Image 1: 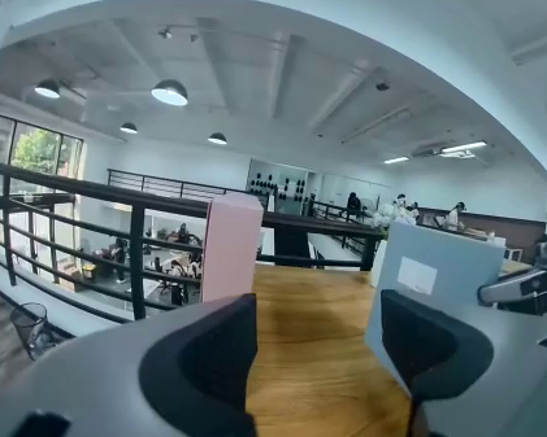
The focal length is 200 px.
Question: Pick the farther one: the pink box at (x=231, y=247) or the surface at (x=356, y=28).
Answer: the surface at (x=356, y=28)

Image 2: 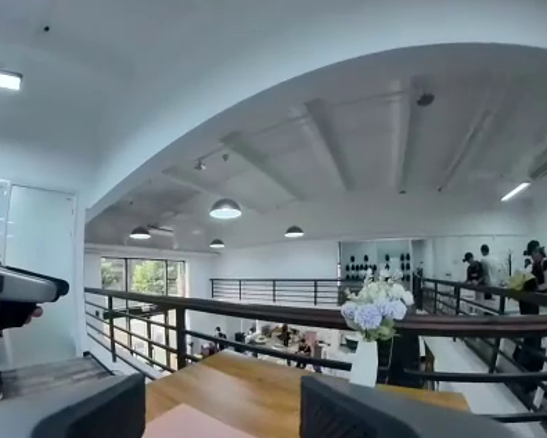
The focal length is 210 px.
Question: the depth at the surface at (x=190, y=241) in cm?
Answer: 633.5 cm

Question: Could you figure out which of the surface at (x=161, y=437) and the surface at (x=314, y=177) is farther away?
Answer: the surface at (x=314, y=177)

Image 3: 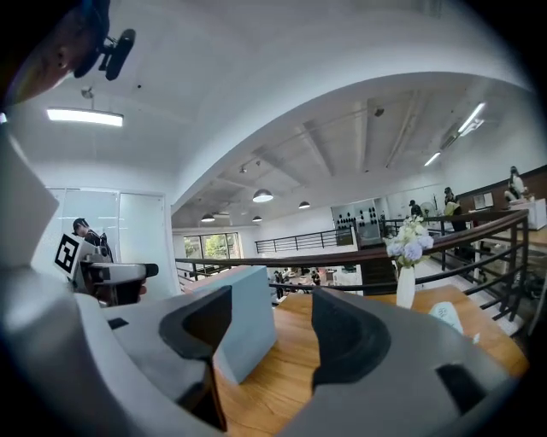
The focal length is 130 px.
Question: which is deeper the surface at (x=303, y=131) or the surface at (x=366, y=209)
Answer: the surface at (x=366, y=209)

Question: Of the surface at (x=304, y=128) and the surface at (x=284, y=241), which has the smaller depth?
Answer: the surface at (x=304, y=128)

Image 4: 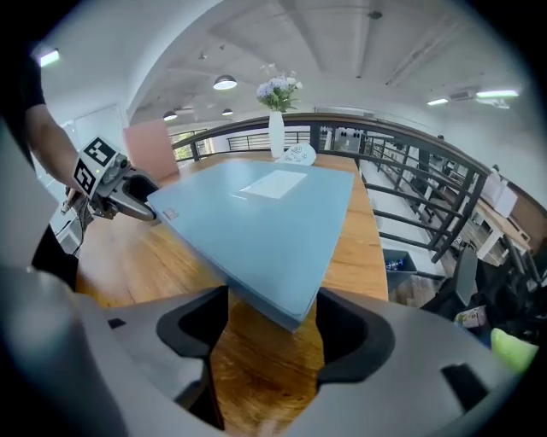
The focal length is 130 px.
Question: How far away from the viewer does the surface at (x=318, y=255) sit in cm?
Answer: 9.2 cm

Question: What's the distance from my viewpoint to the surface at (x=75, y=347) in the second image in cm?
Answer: 162.4 cm

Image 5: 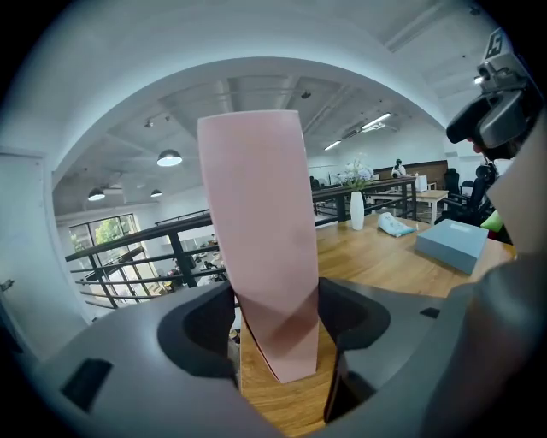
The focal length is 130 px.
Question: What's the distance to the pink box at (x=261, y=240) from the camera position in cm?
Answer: 7.1 cm

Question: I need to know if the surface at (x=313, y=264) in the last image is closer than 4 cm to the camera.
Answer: no

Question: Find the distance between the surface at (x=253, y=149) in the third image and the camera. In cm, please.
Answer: 125.7 cm

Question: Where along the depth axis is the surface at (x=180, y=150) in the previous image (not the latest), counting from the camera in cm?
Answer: 507.7 cm

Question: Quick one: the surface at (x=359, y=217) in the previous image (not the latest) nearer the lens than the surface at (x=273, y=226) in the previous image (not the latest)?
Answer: no

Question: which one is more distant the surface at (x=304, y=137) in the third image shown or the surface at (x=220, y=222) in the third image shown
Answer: the surface at (x=220, y=222) in the third image shown

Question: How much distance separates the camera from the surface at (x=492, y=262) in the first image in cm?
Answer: 16.9 cm

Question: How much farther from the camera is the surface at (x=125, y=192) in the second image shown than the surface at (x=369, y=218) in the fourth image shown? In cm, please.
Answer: 185.0 cm

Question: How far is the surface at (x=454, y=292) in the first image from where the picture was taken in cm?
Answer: 21.4 cm

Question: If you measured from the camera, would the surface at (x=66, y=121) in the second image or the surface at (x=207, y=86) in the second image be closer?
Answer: the surface at (x=207, y=86) in the second image

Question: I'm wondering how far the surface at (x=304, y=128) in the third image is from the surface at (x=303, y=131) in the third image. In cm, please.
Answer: 10.0 cm

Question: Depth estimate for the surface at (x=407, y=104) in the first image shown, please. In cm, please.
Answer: 305.1 cm

